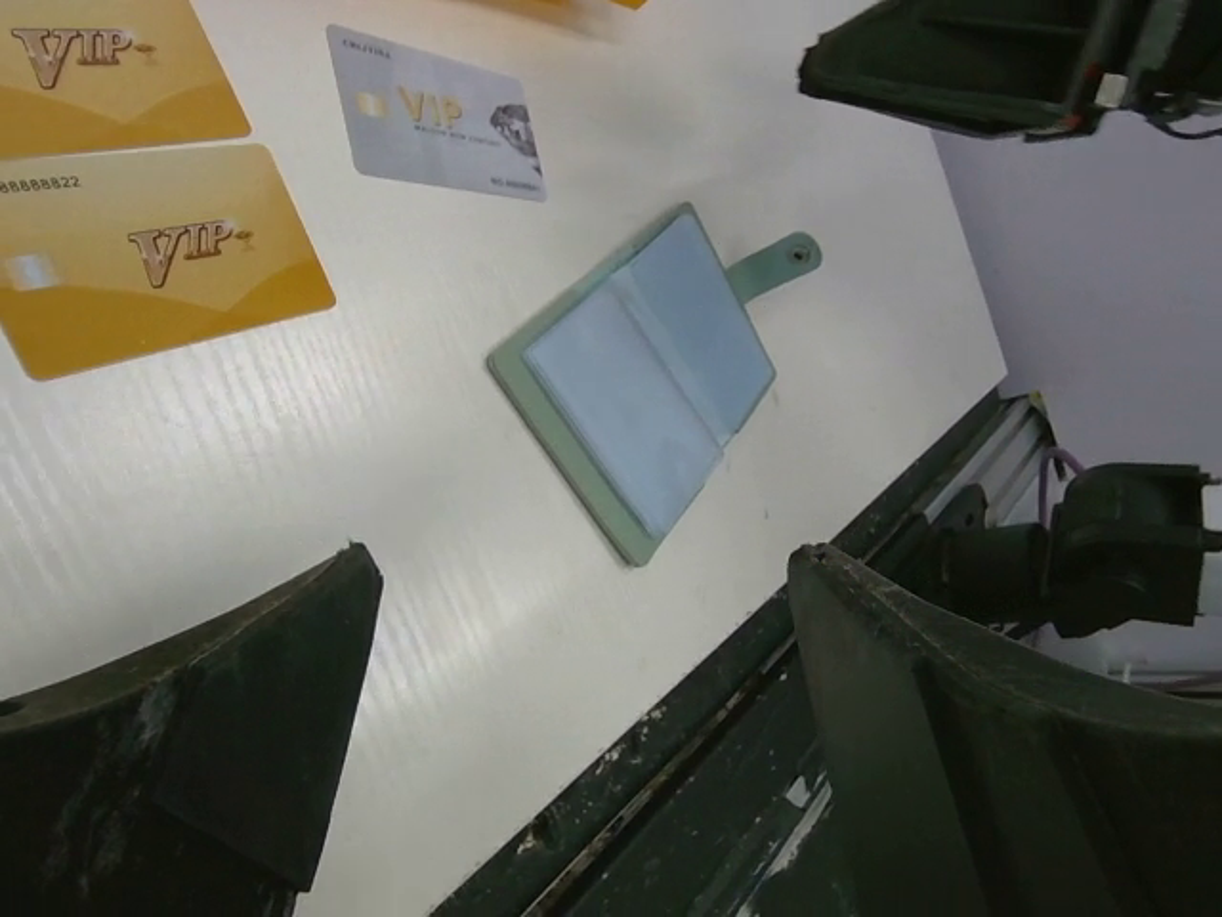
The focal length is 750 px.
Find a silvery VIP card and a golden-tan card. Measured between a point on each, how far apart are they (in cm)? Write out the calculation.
Silvery VIP card: pixel (430, 119), depth ≈ 27.7 cm
Golden-tan card: pixel (142, 253), depth ≈ 20.0 cm
Gap across the image ≈ 9.3 cm
Depth gap = 27.7 − 20.0 = 7.7 cm
Straight-line distance = √(gap across the image² + depth gap²) = √(9.3² + 7.7²) = 12.1 cm
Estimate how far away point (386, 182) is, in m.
0.259
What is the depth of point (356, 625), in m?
0.135
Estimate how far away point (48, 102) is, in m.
0.192
